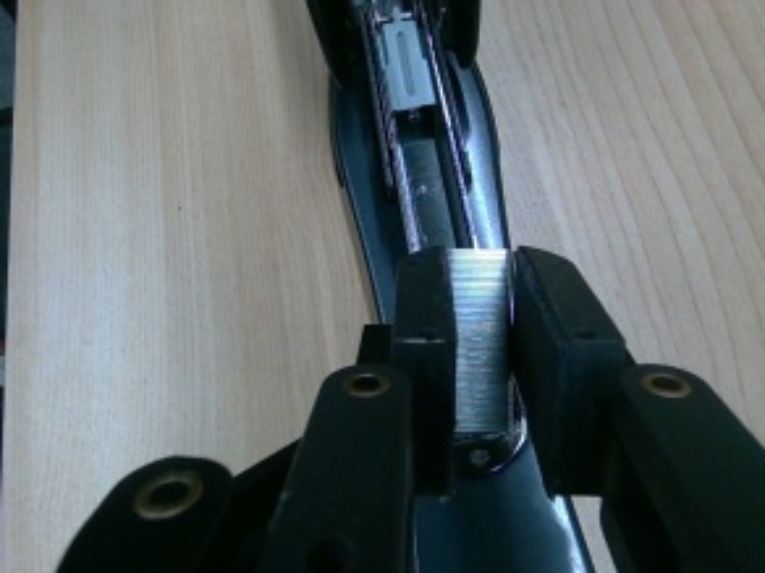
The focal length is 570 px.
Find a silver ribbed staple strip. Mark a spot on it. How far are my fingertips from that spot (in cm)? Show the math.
Where the fingertips would meet: pixel (476, 302), depth: about 11.2 cm
Silver ribbed staple strip: pixel (475, 265), depth: about 11.0 cm
Ahead = object depth - fingertip depth = 11.0 - 11.2 = -0.2 cm
Right of the fingertips: about 0.0 cm
Down from the fingertips: about -0.7 cm
Total distance = sqrt(ahead^2 + right^2 + down^2) = sqrt((-0.2)^2 + 0.0^2 + (-0.7)^2) = 0.7 cm
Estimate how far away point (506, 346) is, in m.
0.106
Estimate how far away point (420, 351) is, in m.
0.077
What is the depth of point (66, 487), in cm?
16.2
